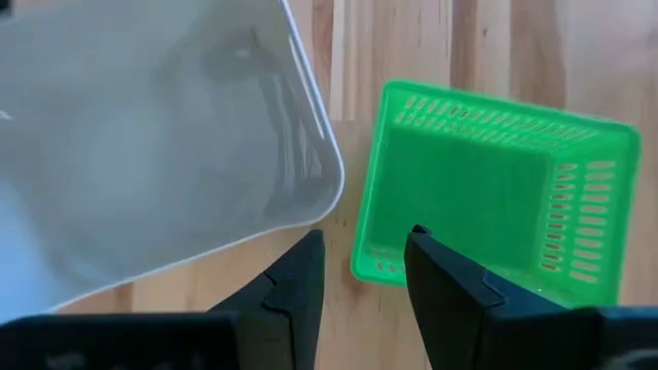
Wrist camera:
Operator: From the fingertips, how far forward (along the gripper axis) is the green basket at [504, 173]? Report lengths in metres. Return JSON.
Robot: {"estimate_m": 0.136}
Operator: Is the green basket positioned to the left or right of the gripper in this frame? Return JSON.
Robot: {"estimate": "right"}
